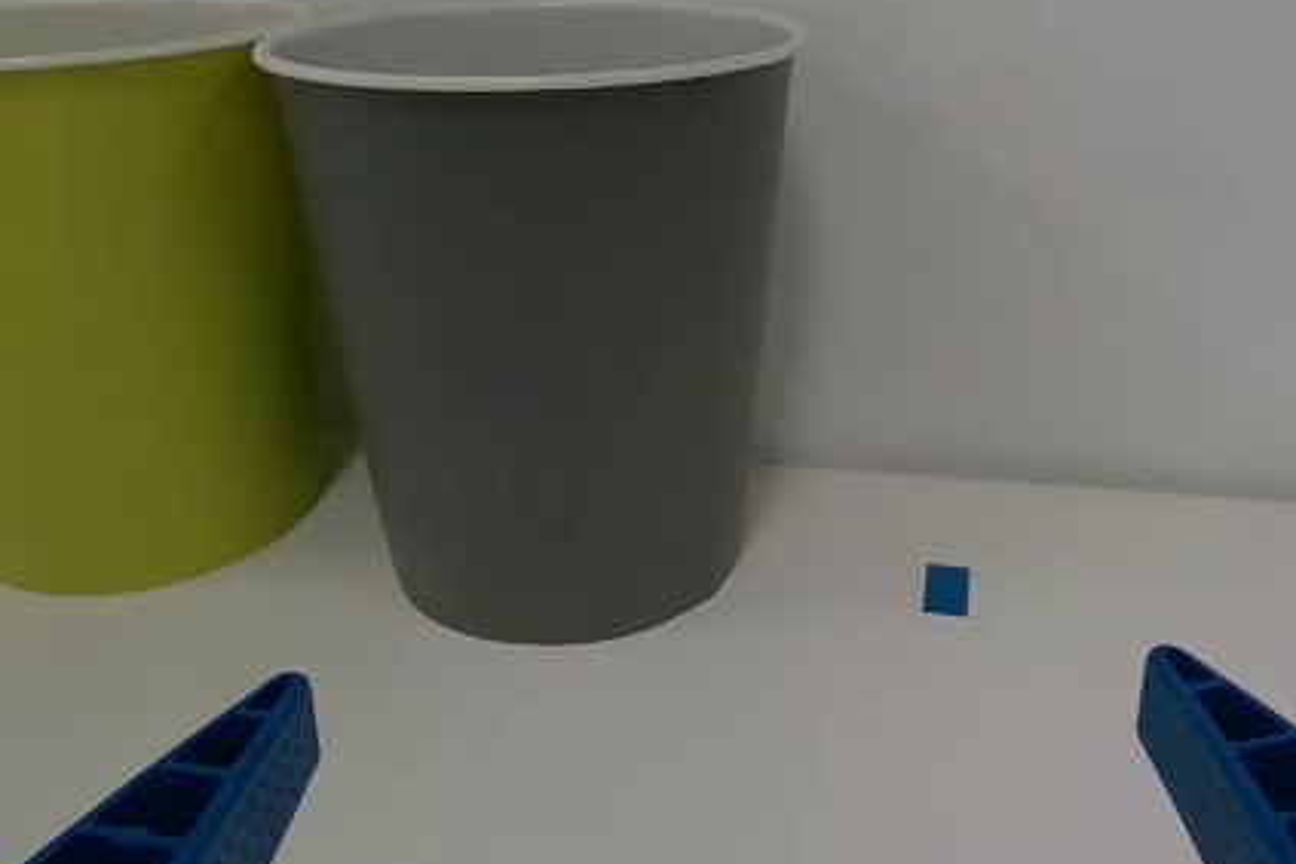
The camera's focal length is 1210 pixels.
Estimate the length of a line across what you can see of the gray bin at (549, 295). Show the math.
Real size ≈ 28.4 cm
Opposite edges: (528, 10), (528, 641)
Apparent size = 641 - 10 = 631 px
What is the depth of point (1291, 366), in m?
0.57
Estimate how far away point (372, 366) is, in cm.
45.2
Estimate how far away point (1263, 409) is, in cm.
58.5
